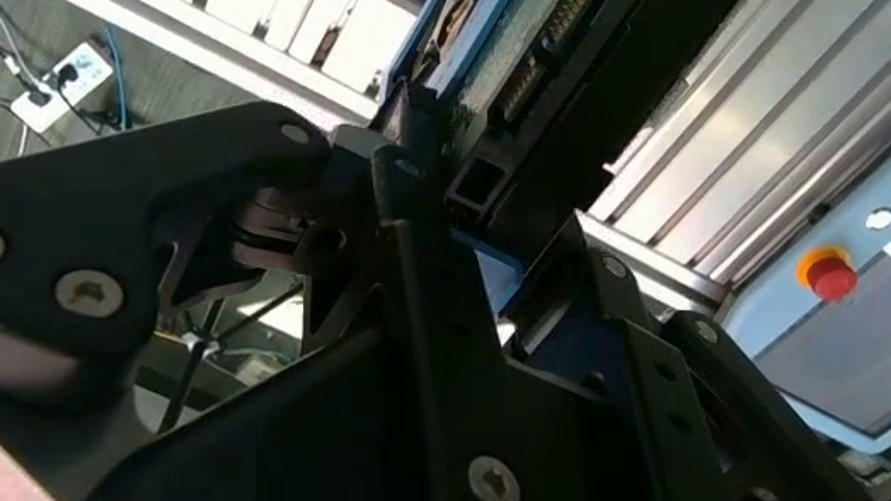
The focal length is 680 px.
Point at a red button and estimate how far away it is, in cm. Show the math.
Position in the image: (832, 278)
Opposite edges: (814, 262), (847, 294)
Size in the image = √((847 − 814)² + (294 − 262)²) = 46 px
Physical size ≈ 3.0 cm
Depth = focal length × physical size / size in the image = 680 × 3.0 / 46 = 44.3 cm
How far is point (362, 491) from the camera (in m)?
0.066
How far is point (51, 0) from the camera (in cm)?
125.9
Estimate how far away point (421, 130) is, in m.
0.139
